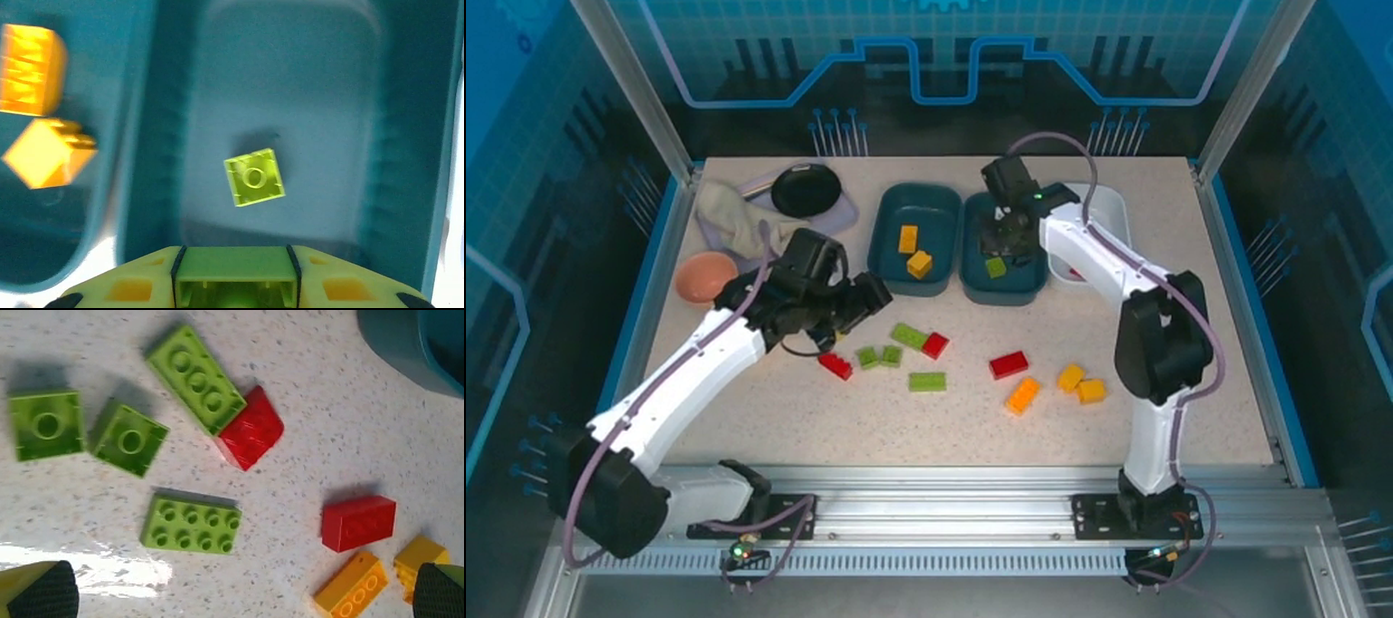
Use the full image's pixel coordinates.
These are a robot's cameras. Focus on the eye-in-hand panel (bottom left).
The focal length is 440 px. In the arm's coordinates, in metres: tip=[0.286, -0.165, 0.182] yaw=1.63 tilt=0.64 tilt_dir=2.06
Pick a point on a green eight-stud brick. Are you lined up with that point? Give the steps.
Green eight-stud brick: pixel (191, 524)
Going straight down, the gripper lands at: (78, 440)
Offset right in the image ≈ 0.067 m
Offset up in the image ≈ -0.067 m
Image right, in the arm's axes = (cos(yaw), sin(yaw)) = (cos(1.63), sin(1.63)) = (-0.059, 0.998)
Image up, in the arm's axes = (-sin(yaw), cos(yaw)) = (-0.998, -0.059)
Move = offset right · image right + offset up · image up = 0.067 · (-0.059, 0.998) + (-0.067) · (-0.998, -0.059) = (0.063, 0.071) m
New position = tip + move = (0.286, -0.165) + (0.063, 0.071) = (0.349, -0.094) m
Length of the move = √(0.063² + 0.071²) = 0.095 m
Lined up (within 0.02 m)? 0.095 ≥ 0.02, so no
